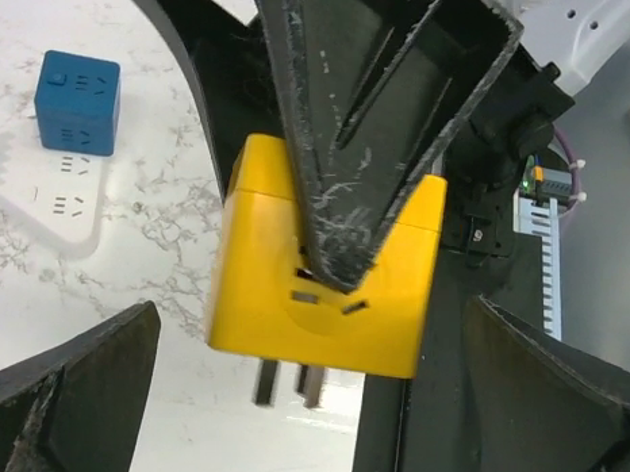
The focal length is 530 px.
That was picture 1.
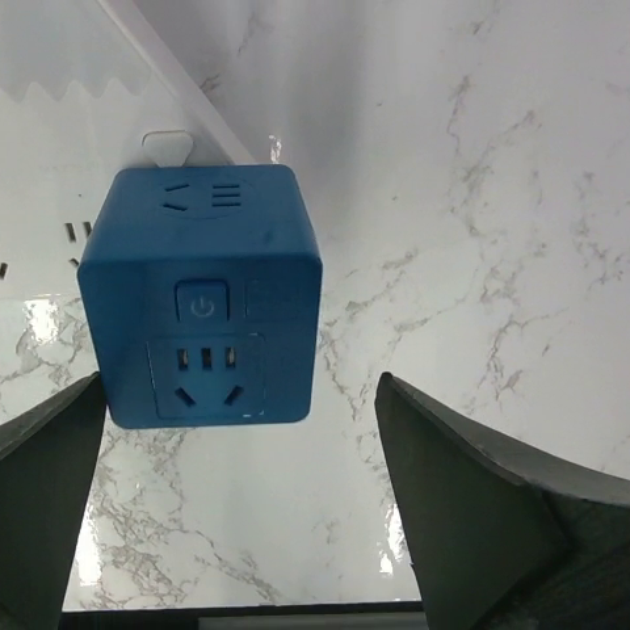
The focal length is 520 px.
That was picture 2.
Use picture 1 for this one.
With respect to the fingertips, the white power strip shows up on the left side of the frame.
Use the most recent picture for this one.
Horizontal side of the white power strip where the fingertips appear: right
